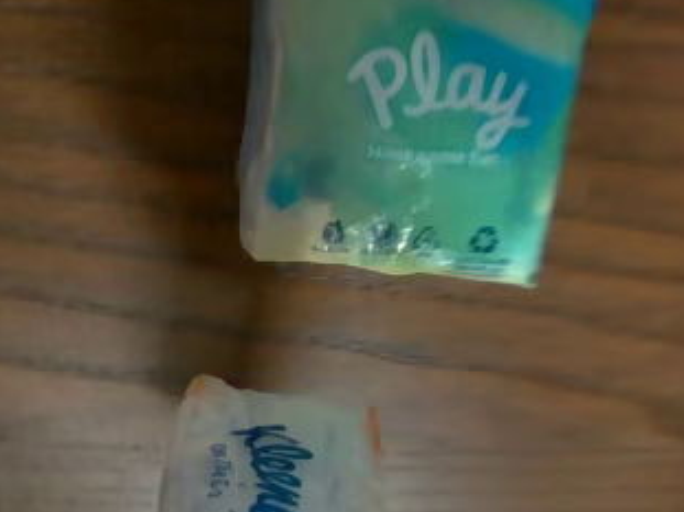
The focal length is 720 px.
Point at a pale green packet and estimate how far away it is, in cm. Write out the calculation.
Location: (418, 40)
Endpoints: (252, 89), (567, 117)
Size in pixels = √((567 − 252)² + (117 − 89)²) = 316 px
Real size ≈ 5.0 cm
Depth = focal length × real size / size in pixels = 720 × 5.0 / 316 = 11.4 cm
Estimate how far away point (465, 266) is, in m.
0.119
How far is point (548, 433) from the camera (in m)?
0.161
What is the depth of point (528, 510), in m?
0.167
